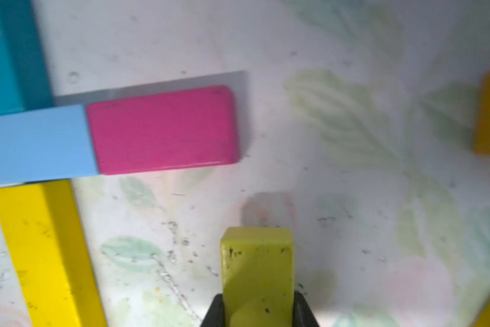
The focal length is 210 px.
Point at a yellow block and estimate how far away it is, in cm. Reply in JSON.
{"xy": [36, 208], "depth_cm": 9.7}
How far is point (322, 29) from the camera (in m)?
0.084
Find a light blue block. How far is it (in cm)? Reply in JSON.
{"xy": [34, 145], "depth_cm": 9.0}
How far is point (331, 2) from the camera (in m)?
0.082
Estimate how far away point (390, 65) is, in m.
0.084
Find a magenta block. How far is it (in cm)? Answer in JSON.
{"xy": [174, 130], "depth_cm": 8.3}
